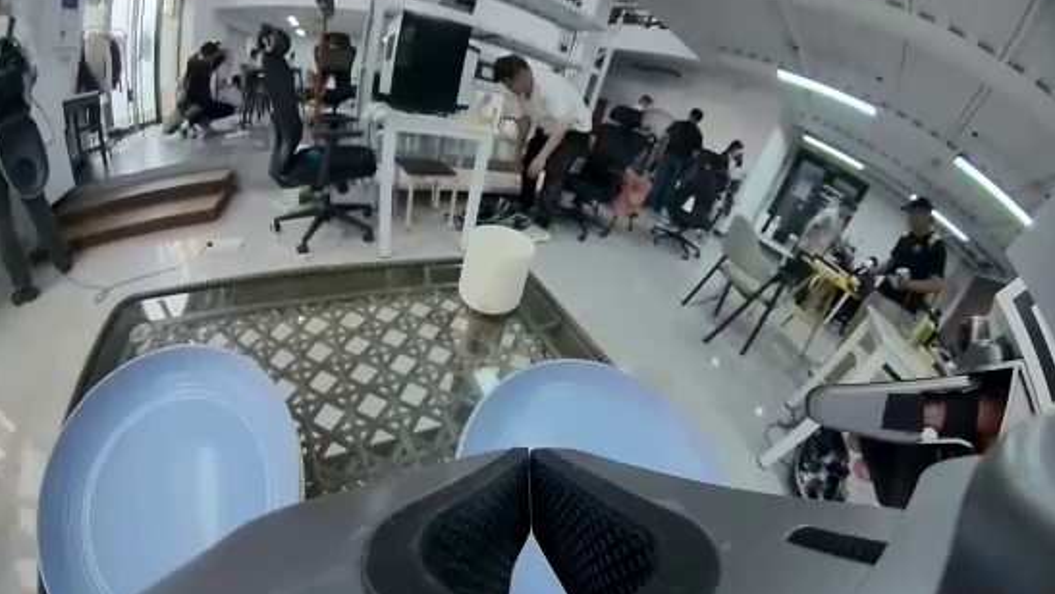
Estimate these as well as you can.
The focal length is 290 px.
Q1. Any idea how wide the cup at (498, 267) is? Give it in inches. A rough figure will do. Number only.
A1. 3

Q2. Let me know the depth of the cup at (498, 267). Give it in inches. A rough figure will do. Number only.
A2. 13

